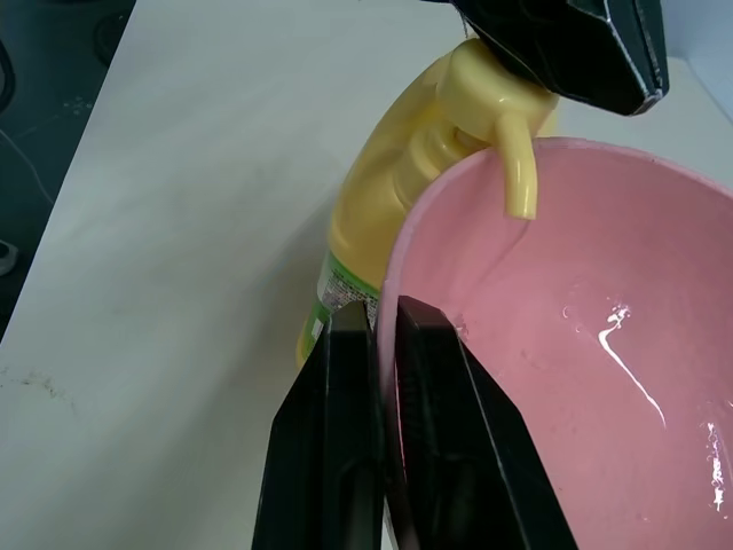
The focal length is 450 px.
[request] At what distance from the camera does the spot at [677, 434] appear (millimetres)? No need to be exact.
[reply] It's about 139 millimetres away.
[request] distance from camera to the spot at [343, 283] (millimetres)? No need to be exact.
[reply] Roughly 157 millimetres.
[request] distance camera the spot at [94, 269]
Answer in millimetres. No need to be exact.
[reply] That's 230 millimetres.
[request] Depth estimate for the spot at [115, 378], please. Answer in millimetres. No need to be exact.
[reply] About 203 millimetres from the camera.
